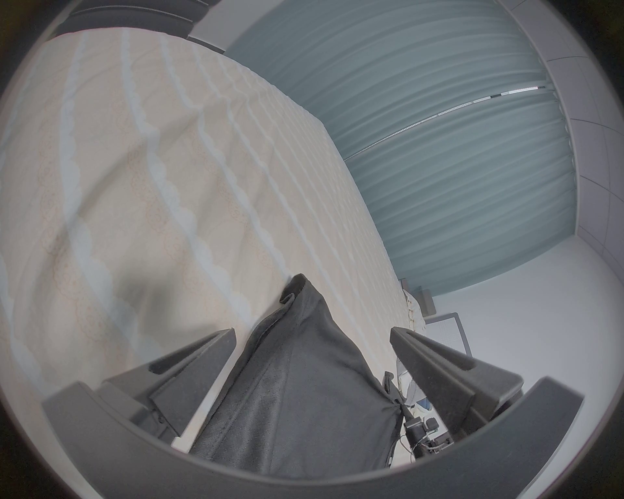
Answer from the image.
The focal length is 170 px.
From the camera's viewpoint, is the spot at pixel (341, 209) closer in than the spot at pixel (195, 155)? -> no
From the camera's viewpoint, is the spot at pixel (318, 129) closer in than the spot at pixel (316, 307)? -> no
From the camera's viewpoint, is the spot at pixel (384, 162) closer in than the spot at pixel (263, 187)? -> no
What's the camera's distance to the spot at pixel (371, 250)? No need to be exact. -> approximately 690 millimeters
